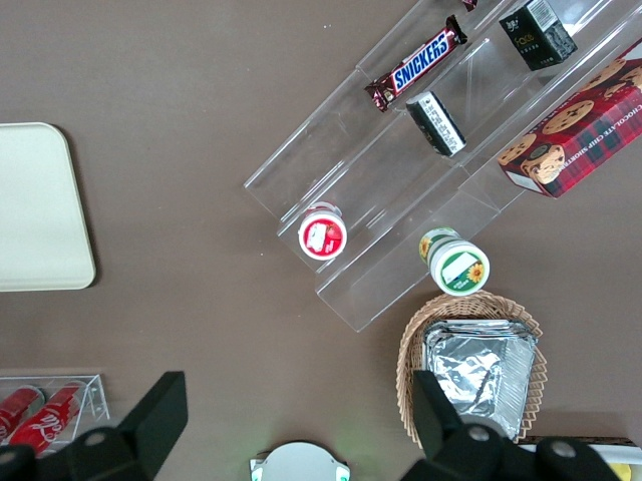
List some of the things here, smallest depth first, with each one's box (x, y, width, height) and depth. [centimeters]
- white round container: [419, 227, 71, 70], 38.3 cm
- chocolate candy bar: [406, 92, 59, 64], 41.3 cm
- white round container: [298, 201, 49, 60], 41.7 cm
- chocolate candy bar: [365, 16, 102, 96], 48.7 cm
- clear plastic bin: [247, 0, 395, 331], 59.3 cm
- silver foil package: [423, 320, 114, 119], 60.8 cm
- wicker basket: [396, 291, 151, 156], 62.6 cm

